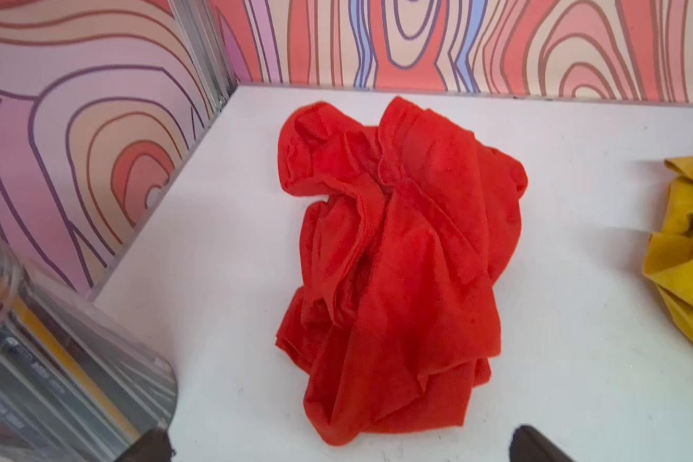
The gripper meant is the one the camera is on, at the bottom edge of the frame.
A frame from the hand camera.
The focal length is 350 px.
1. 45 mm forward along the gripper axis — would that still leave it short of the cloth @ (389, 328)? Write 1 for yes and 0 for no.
1
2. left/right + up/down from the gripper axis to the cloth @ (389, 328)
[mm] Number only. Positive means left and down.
[-34, 50]
